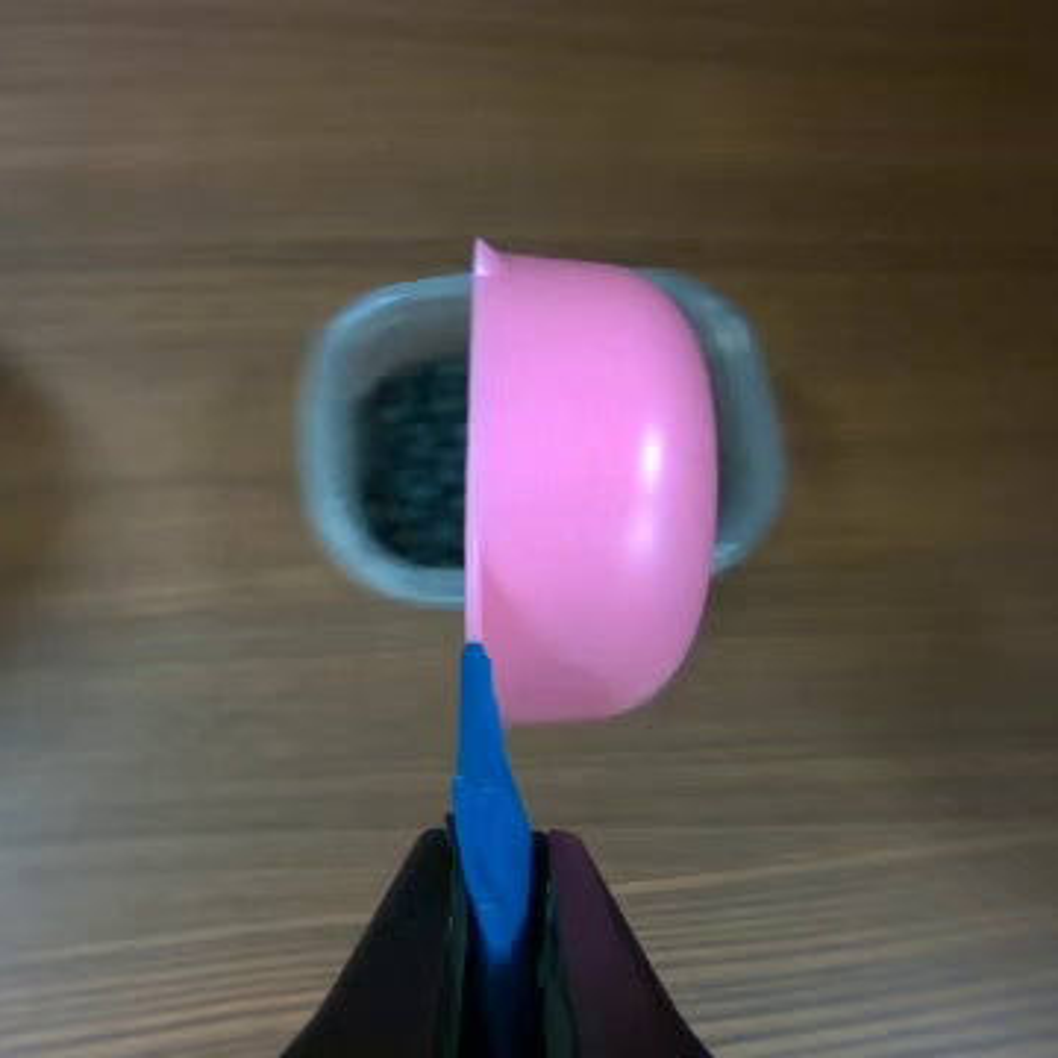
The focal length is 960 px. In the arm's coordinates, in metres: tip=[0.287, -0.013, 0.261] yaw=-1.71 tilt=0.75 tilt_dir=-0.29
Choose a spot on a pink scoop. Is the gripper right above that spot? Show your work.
Pink scoop: pixel (592, 465)
Where the gripper would land: (399, 844)
Error right in the picture ≈ 0.011 m
Error up in the picture ≈ 0.045 m
Picture right, in the arm's axes = (cos(yaw), sin(yaw)) = (cos(-1.71), sin(-1.71)) = (-0.139, -0.990)
Picture up, in the arm's axes = (-sin(yaw), cos(yaw)) = (0.990, -0.139)
Move = error right × picture right + error up × picture up = 0.011 × (-0.139, -0.990) + 0.045 × (0.990, -0.139) = (0.043, -0.017) m
New position = tip + move = (0.287, -0.013) + (0.043, -0.017) = (0.330, -0.030) m
Distance to move = √(0.043² + (-0.017)²) = 0.046 m
Lined up (within 0.02 m)? 0.046 ≥ 0.02, so no
